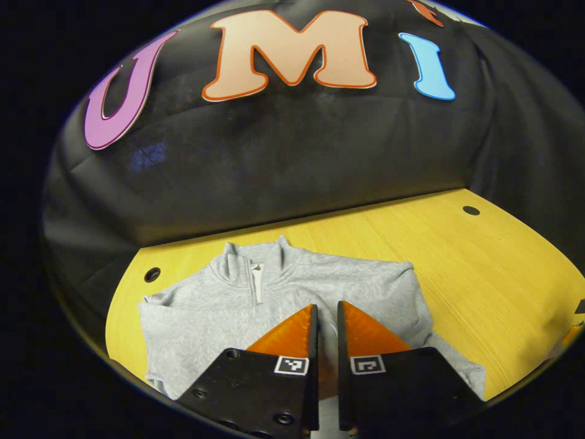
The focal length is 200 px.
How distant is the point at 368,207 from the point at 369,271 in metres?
0.237

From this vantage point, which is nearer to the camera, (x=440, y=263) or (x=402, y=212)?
(x=440, y=263)

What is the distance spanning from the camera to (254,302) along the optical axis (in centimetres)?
24.7

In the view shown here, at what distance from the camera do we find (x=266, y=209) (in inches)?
16.89

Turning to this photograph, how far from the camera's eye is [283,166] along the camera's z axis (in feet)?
1.199

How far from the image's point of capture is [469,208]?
1.225ft

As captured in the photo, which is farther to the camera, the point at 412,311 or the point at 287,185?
the point at 287,185

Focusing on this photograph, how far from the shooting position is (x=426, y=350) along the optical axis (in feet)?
0.177

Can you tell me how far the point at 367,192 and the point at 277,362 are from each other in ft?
1.409

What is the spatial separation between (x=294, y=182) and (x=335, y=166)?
0.091m

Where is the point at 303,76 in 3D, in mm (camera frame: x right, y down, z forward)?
(3, -289, 260)

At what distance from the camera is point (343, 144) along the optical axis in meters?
0.352

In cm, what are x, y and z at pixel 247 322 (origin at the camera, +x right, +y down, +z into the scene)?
(-6.3, 14.4, 21.0)

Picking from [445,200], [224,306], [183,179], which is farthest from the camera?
[445,200]

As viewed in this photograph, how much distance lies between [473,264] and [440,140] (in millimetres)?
374

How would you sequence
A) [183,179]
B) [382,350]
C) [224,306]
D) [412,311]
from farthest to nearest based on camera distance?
[183,179] → [224,306] → [412,311] → [382,350]

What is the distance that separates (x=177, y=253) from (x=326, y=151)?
0.424 m

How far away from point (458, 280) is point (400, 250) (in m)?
0.127

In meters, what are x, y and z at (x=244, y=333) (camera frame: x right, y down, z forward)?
(-0.064, 0.150, 0.191)

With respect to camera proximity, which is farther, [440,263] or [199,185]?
[199,185]

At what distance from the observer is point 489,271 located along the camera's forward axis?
7.83 inches

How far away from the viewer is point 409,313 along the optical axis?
0.159 meters

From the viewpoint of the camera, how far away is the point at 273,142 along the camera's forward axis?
0.336 metres
